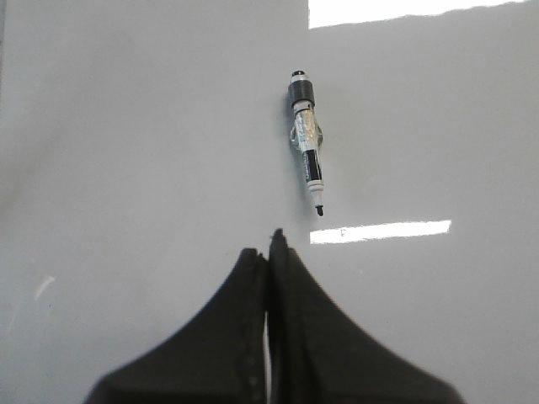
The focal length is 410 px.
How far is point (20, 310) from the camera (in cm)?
37.0
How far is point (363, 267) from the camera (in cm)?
36.5
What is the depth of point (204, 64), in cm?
41.6
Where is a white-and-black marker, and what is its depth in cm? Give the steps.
Position in the image: (306, 135)
Edge pixels: (303, 71), (309, 190)
Span in pixels = sqrt((309 - 303)**2 + (190 - 71)**2) = 119 px
Physical span ~ 11.4 cm
Depth = focal length * physical span / span in pixels = 410 * 11.4 / 119 = 39.3 cm
